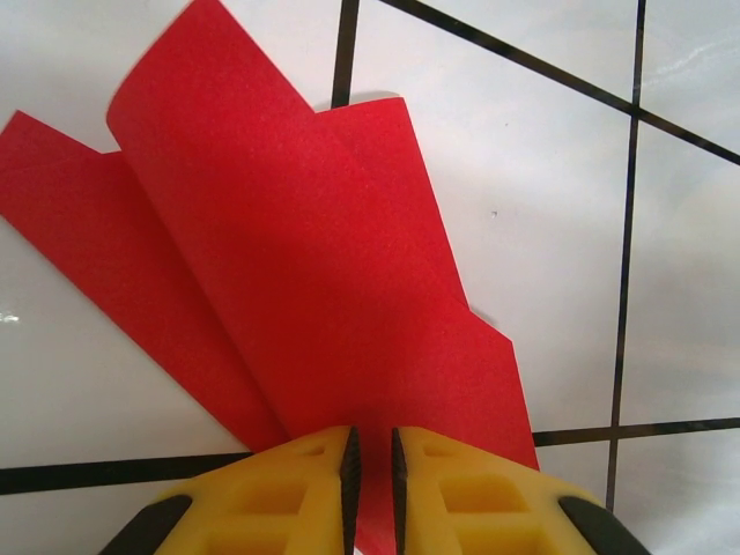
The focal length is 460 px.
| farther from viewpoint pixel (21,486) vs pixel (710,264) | Pixel (710,264) |
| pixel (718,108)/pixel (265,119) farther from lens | Pixel (718,108) |
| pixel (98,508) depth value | 74 millimetres |
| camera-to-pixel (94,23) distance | 74 millimetres |
